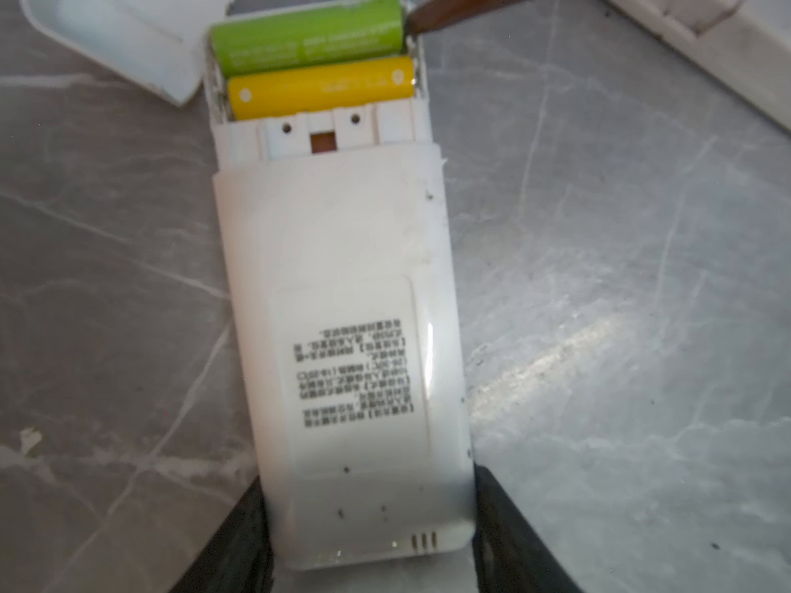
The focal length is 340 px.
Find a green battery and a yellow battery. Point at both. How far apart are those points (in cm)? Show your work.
Green battery: at (326, 34), depth ≈ 7.5 cm
Yellow battery: at (346, 84), depth ≈ 7.6 cm
Offset across the image ≈ 1.1 cm
Depth offset = 7.6 - 7.5 = 0.1 cm
Straight-line distance = sqrt(offset across the image^2 + depth offset^2) = sqrt(1.1^2 + 0.1^2) = 1.1 cm
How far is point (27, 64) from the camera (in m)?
0.09
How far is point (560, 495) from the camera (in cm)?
9.9
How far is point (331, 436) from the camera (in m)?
0.08
